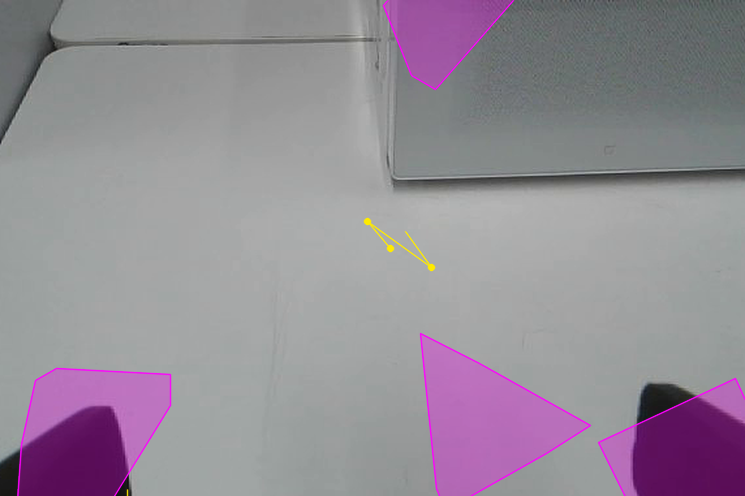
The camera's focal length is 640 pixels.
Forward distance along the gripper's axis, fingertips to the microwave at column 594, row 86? 15.6 inches.
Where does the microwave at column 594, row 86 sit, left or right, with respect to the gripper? Right.
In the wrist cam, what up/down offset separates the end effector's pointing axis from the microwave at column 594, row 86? 1.5 inches up.
